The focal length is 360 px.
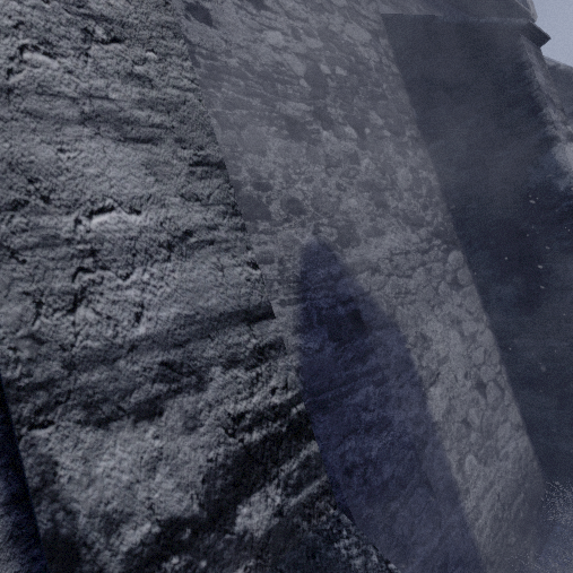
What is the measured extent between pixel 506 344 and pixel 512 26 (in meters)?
3.11

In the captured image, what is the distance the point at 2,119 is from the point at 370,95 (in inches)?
147

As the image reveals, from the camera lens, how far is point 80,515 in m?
0.60

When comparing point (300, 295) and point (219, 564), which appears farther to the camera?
point (300, 295)

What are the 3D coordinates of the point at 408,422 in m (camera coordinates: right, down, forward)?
(0.94, 1.06, 2.86)

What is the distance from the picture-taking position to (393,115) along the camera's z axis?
13.1 ft

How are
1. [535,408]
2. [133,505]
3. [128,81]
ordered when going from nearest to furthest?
[133,505] → [128,81] → [535,408]

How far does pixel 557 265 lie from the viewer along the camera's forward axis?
11.9 feet

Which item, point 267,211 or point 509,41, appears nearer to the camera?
point 267,211

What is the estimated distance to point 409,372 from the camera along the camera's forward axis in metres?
3.02

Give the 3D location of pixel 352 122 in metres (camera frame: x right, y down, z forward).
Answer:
(0.60, -1.52, 3.44)

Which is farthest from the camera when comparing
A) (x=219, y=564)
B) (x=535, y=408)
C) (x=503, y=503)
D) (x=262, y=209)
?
(x=535, y=408)

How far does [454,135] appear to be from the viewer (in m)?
4.09

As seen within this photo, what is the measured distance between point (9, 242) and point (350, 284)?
7.92ft

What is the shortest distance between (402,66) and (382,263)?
2687mm

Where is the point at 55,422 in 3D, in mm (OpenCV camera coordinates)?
(-414, 244, 618)

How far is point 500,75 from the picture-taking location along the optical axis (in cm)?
370

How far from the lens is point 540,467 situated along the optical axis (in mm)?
4015

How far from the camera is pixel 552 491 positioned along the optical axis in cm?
403

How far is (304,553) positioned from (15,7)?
55.5 inches

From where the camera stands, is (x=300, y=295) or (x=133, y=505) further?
(x=300, y=295)

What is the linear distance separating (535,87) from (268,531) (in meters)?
4.30

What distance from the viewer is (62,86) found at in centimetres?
81
